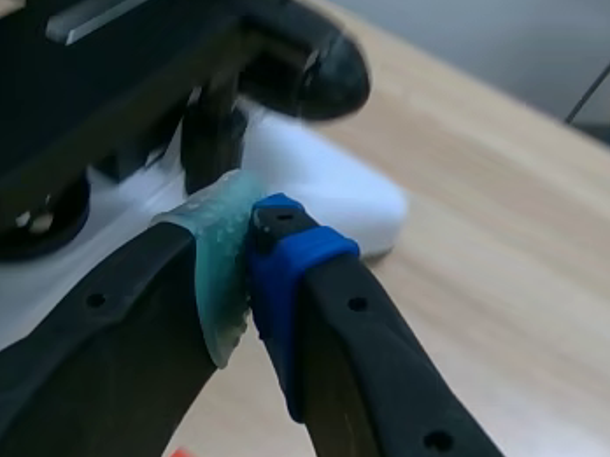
Operator: At what distance from the camera does the stage at (x=41, y=56) appear? Use centimeters. A rough figure will do. Answer in a sentence.
Robot: I'd say 21 centimeters.
Operator: Tell me the distance from the viewpoint to pixel (x=241, y=42). Use centimeters. A rough figure will do. Tell me briefly.
Robot: 25 centimeters, roughly.
Operator: Distance of pixel (x=209, y=102) relative to the stage at (x=41, y=56)? Use centimeters. A rough figure will do. Tell me briefly.
Robot: Roughly 8 centimeters in a straight line.
Operator: whats closer to the camera pixel (x=63, y=69) or pixel (x=304, y=30)
Answer in a sentence.
Robot: Pixel (x=63, y=69) is closer.
Operator: Okay, pixel (x=120, y=175) versus pixel (x=484, y=300): which one's closer to the camera? Answer in a sentence.
Robot: Pixel (x=120, y=175) is nearer the lens.
Operator: Tell me how far into the scene pixel (x=253, y=167) sits, measured from the camera. Use centimeters. A rough figure will do. Tell me briefly.
Robot: 37 centimeters, roughly.
Operator: Let me check the distance from pixel (x=484, y=300) to pixel (x=120, y=175). Use centimeters. A rough figure will do. Tell me briefly.
Robot: Close to 22 centimeters.
Operator: Estimate the camera's range to pixel (x=209, y=102). Use centimeters. A rough figure will do. Answer in a sentence.
Robot: I'd say 28 centimeters.
